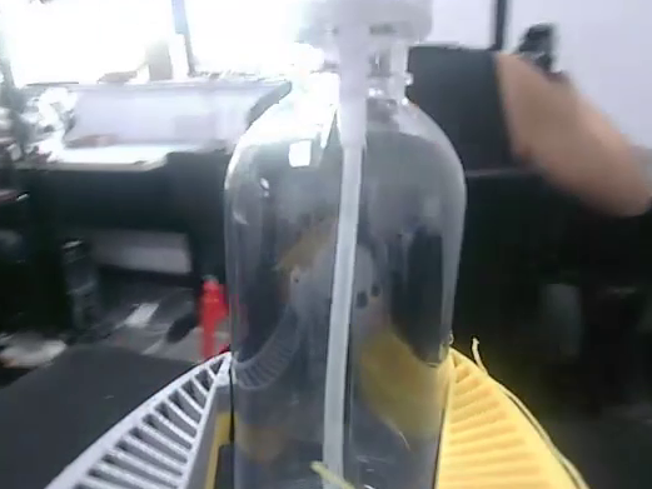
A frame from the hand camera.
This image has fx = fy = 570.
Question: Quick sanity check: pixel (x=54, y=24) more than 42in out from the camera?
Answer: yes

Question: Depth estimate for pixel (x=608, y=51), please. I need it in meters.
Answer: 1.579

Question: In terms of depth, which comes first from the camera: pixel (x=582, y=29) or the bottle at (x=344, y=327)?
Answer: bottle at (x=344, y=327)

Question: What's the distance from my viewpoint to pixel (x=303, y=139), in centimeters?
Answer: 9.7

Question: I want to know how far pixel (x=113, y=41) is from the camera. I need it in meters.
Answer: 2.375

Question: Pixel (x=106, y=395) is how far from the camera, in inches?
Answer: 19.5

